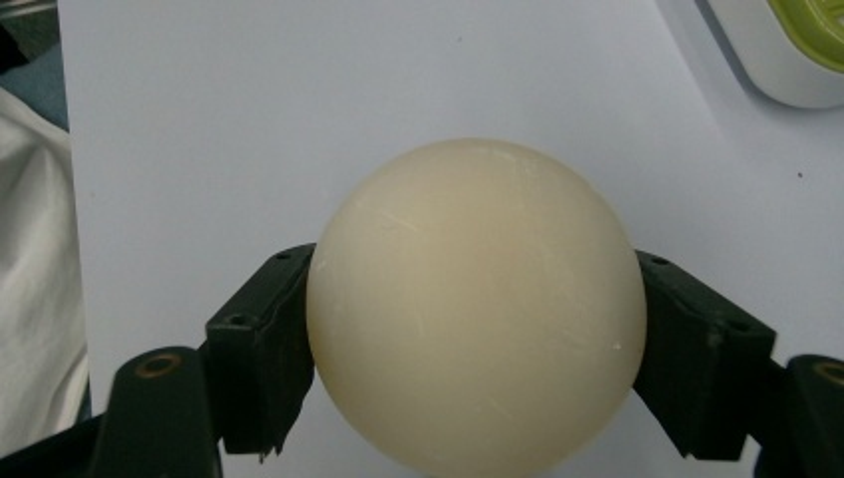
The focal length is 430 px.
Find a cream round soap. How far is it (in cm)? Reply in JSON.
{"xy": [476, 293], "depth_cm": 7.1}
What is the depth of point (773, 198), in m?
0.156
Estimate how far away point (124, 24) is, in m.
0.188
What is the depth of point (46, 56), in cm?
31.0
